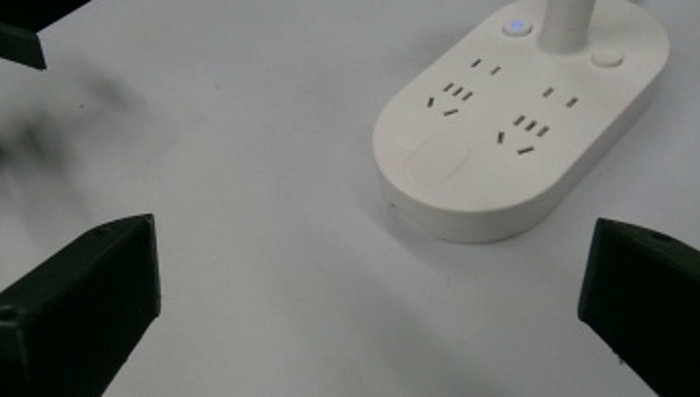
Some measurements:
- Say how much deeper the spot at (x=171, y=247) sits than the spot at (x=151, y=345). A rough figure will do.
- approximately 4 cm
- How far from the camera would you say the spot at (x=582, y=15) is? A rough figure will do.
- approximately 23 cm
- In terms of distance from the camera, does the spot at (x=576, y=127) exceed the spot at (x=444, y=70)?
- no
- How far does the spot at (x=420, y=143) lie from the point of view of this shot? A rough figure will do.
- approximately 23 cm
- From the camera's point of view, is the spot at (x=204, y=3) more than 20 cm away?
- yes
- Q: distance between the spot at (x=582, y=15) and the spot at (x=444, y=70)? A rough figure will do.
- approximately 7 cm
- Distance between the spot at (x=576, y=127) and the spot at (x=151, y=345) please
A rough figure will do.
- approximately 24 cm
